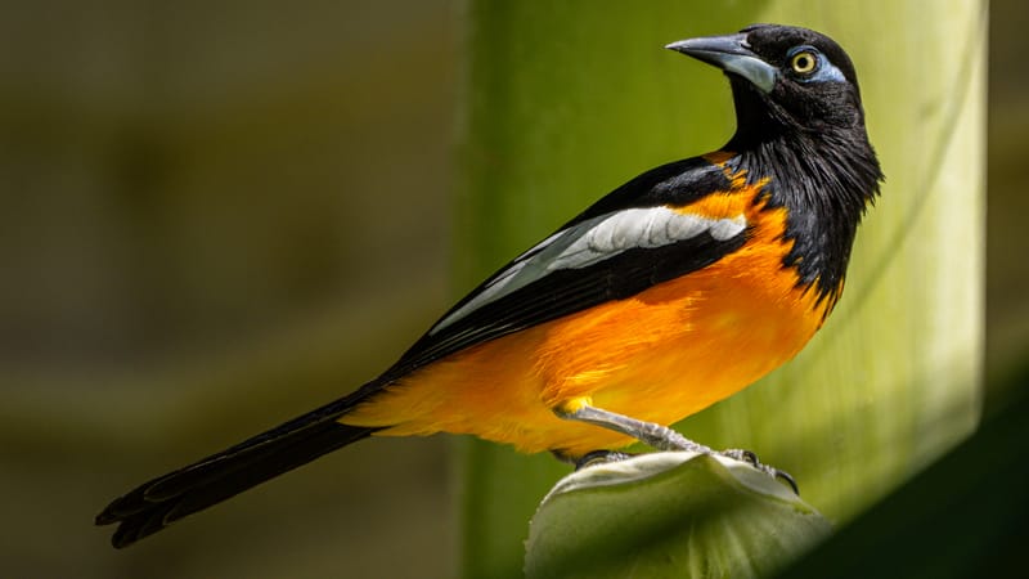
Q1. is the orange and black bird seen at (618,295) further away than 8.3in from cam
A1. yes

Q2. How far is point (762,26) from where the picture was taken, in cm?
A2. approximately 44.2cm

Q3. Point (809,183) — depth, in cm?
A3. approximately 45.7cm

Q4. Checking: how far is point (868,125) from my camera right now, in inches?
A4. approximately 17.8in

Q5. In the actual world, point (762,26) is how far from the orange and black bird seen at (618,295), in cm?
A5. approximately 7.2cm

